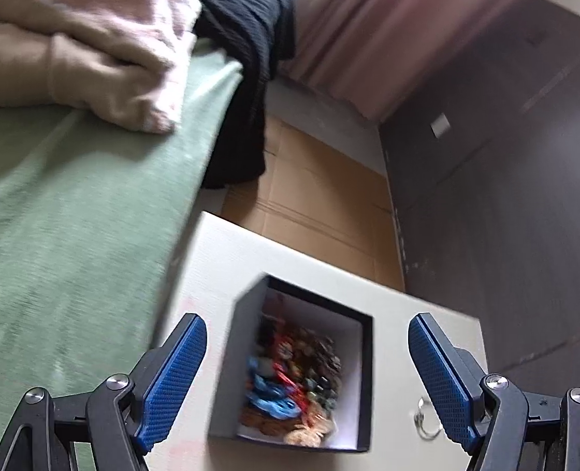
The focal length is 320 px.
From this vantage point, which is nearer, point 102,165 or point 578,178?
point 102,165

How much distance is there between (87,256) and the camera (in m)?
0.21

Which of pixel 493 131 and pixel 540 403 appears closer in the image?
pixel 540 403

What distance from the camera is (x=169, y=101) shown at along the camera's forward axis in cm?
31.1

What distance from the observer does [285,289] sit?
8.93 inches

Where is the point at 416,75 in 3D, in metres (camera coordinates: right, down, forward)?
(0.598, -0.768, 1.300)

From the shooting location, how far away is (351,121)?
4.973 feet

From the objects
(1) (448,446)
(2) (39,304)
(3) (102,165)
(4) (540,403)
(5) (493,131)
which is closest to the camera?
(4) (540,403)

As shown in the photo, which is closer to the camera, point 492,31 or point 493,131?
point 493,131

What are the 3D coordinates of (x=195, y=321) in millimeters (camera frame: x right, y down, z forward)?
(-34, 31, 110)

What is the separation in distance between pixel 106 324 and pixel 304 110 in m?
1.33

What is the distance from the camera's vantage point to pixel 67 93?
0.22 meters

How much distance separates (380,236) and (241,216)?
1.763 ft

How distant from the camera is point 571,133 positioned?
0.60 m

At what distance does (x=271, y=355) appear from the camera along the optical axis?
8.32 inches

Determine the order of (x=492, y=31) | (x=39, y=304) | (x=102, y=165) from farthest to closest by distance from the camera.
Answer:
(x=492, y=31) → (x=102, y=165) → (x=39, y=304)

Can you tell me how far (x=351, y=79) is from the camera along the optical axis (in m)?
1.38

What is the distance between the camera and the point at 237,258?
0.912 feet

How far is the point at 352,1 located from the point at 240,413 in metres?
1.42

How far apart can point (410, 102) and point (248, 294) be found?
5.030 ft

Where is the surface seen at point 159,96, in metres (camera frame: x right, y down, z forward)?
(-0.139, -0.146, 0.293)

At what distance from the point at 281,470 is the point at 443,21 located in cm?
156.5

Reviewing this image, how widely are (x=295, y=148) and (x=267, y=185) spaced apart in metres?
0.26
